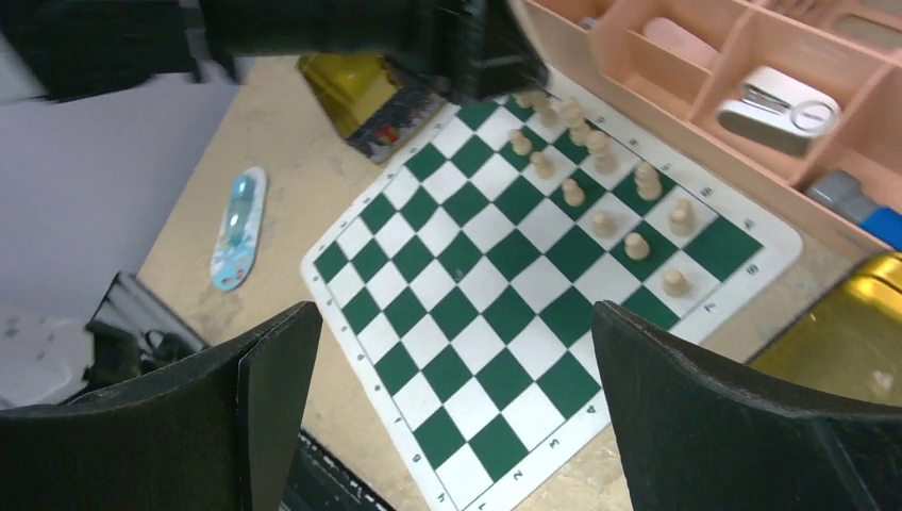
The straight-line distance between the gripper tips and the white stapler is 26cm.
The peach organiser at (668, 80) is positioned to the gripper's right.
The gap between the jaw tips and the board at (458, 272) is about 27cm.
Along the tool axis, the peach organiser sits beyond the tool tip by 25cm.
